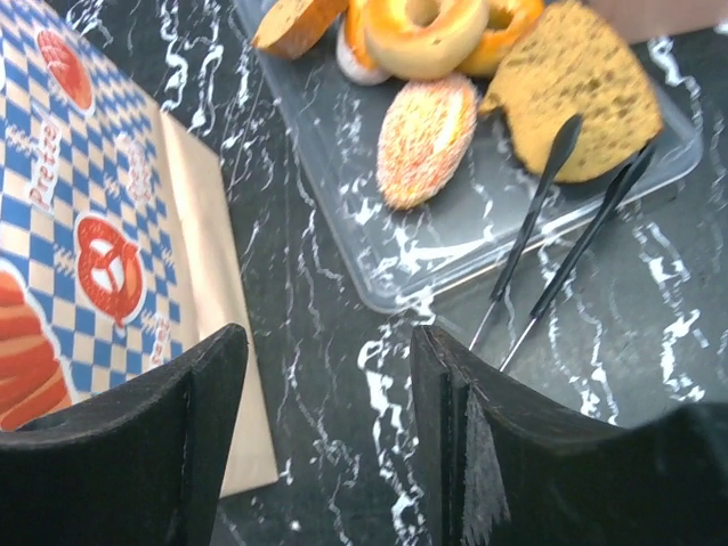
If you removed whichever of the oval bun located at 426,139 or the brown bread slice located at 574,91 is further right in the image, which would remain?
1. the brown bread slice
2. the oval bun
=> 2. the oval bun
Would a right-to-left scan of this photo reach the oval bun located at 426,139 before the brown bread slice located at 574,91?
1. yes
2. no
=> 2. no
